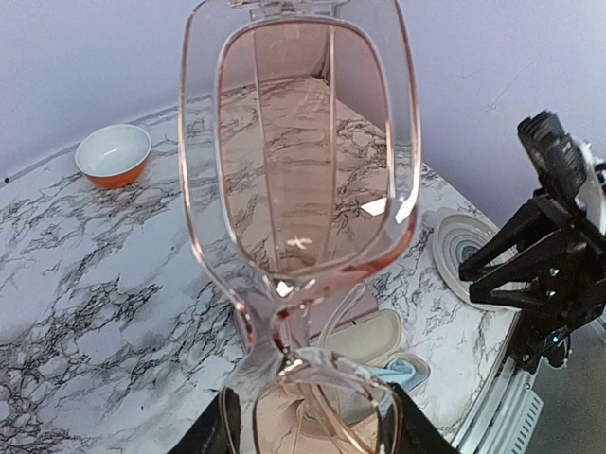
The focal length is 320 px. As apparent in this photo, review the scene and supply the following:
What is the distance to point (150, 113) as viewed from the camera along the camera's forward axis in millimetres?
543

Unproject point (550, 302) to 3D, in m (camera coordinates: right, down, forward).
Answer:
(0.177, 0.050, 0.185)

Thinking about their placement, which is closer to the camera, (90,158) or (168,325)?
(168,325)

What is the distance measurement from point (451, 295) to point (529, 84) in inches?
16.86

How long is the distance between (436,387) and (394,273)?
0.171 metres

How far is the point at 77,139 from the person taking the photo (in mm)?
462

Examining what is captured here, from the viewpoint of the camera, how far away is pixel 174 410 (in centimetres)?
27.3

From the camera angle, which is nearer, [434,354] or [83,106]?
[434,354]

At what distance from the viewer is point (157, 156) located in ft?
1.552

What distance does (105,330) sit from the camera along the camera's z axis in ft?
0.982

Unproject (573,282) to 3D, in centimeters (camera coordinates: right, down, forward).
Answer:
(18.5, 3.4, 17.0)

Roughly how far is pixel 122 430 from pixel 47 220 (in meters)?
0.305

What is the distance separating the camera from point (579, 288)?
0.168 m

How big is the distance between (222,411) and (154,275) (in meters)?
0.332

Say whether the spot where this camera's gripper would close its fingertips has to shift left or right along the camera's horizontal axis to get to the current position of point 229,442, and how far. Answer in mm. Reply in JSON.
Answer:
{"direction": "left", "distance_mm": 21}

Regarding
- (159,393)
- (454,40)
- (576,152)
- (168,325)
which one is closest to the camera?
(576,152)

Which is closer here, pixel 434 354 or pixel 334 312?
pixel 334 312

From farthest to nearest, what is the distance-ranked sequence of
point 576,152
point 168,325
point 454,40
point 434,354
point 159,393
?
point 454,40 > point 434,354 > point 168,325 > point 159,393 > point 576,152

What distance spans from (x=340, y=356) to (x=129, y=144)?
42.6cm

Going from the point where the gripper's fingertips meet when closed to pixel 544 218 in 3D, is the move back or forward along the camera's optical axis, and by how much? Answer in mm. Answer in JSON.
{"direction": "forward", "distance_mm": 100}

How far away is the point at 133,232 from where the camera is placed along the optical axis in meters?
0.383

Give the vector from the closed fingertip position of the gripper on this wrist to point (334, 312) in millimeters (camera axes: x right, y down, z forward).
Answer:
(28, 35, 257)

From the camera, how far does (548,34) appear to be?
1.264ft

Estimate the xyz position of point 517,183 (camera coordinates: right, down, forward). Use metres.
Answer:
(0.441, -0.107, 0.573)

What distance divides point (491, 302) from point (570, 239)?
0.074 metres

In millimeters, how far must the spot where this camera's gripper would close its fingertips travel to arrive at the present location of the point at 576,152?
194

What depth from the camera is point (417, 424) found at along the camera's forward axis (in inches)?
2.51
